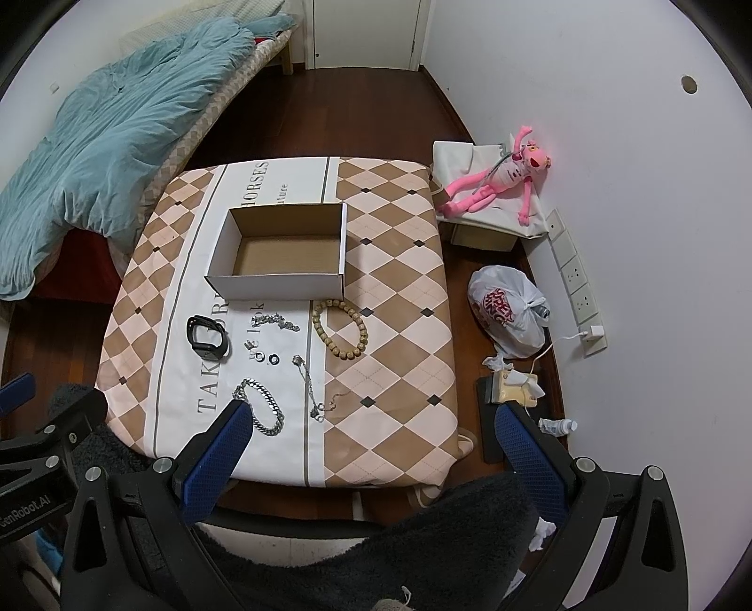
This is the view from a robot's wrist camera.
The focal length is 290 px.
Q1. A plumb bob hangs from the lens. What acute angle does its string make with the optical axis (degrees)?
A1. 26

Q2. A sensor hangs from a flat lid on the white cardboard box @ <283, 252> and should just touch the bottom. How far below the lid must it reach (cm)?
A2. 7

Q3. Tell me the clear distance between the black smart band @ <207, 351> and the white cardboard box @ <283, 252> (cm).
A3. 3

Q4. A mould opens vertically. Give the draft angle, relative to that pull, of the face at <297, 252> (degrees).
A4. 89

